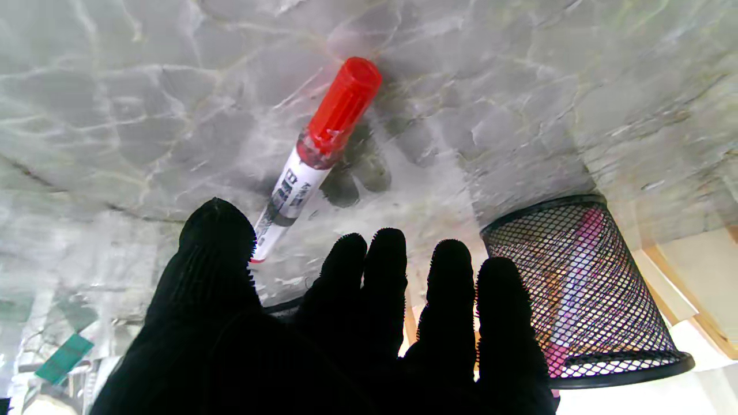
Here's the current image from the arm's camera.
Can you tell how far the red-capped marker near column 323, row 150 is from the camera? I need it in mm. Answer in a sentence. Measured from the camera, the red-capped marker near column 323, row 150 is 90 mm away.
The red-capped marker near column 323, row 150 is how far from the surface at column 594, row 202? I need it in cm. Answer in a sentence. The surface at column 594, row 202 and the red-capped marker near column 323, row 150 sit about 18.4 cm from each other.
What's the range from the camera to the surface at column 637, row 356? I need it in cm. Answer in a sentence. The surface at column 637, row 356 has a depth from the camera of 16.1 cm.
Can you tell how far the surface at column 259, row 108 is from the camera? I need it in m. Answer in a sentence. From the viewpoint of this photo, the surface at column 259, row 108 is 0.089 m away.
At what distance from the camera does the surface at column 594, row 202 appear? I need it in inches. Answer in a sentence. In camera coordinates, the surface at column 594, row 202 has a depth of 7.5 in.
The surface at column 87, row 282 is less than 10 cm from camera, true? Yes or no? no
